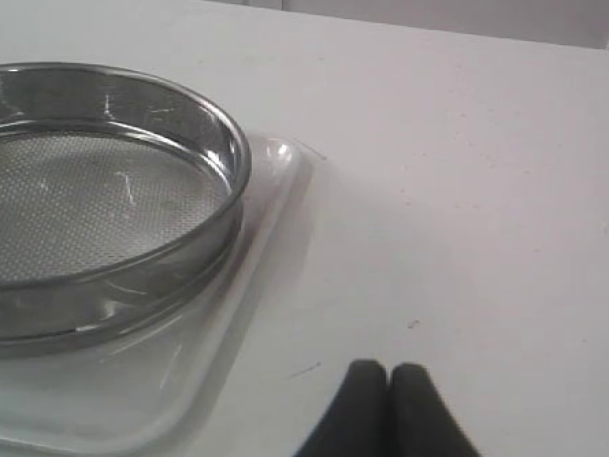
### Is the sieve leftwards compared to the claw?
yes

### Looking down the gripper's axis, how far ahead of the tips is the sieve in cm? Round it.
30 cm

